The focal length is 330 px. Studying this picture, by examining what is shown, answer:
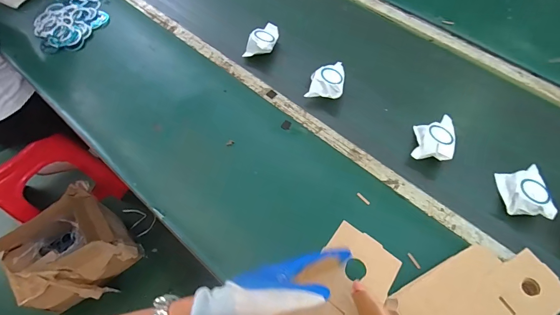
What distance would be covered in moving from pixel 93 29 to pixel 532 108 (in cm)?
114.4

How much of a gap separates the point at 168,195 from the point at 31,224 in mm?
781

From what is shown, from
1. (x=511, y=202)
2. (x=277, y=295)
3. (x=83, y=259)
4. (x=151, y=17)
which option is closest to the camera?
(x=277, y=295)

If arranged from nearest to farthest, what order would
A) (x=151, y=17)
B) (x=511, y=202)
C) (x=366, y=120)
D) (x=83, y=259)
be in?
(x=511, y=202) < (x=366, y=120) < (x=151, y=17) < (x=83, y=259)

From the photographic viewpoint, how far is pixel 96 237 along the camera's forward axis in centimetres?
111.0

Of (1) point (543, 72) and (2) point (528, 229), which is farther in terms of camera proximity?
(1) point (543, 72)

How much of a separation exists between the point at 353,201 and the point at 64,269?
99.1 cm

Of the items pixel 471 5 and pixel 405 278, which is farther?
pixel 471 5

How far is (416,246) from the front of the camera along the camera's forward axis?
60.7 cm

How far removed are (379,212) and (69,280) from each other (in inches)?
41.84

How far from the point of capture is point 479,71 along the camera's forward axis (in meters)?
0.837

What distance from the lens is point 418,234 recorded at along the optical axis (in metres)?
0.615

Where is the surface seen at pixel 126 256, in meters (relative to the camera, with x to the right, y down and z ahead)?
(-0.550, 0.353, 1.194)

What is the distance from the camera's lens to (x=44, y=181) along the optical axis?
1.495 m

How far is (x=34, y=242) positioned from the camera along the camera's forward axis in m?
1.131

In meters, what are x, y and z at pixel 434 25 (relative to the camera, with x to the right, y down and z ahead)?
(0.430, -0.368, 0.930)

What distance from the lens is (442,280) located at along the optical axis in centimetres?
54.5

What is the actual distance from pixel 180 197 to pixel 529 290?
0.620m

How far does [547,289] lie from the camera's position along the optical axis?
531mm

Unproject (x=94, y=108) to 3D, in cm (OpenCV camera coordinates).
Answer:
(-43.2, -11.4, 77.5)

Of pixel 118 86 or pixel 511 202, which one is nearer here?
pixel 511 202

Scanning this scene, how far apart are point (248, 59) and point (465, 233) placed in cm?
63.3

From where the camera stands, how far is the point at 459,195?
695 millimetres
